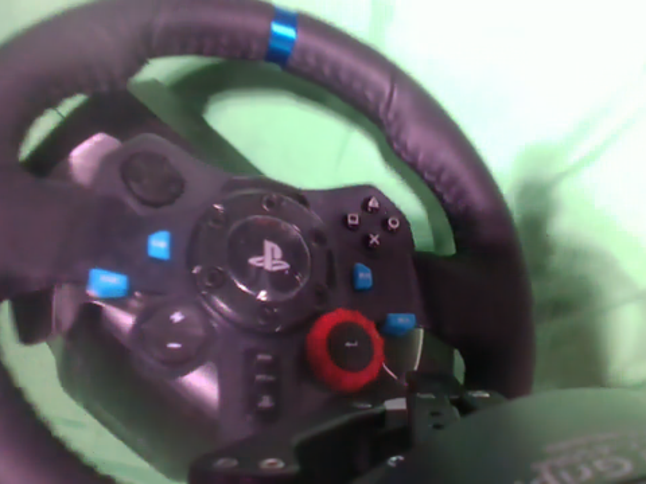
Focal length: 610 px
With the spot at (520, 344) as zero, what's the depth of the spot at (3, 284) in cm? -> -8.7
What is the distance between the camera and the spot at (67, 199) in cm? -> 24.2
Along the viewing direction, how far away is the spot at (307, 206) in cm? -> 29.2
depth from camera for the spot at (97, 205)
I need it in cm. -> 25.0
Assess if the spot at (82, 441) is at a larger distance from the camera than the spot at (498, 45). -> Yep.
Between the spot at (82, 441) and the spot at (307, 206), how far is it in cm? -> 33.0
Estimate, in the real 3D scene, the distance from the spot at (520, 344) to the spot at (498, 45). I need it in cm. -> 19.7
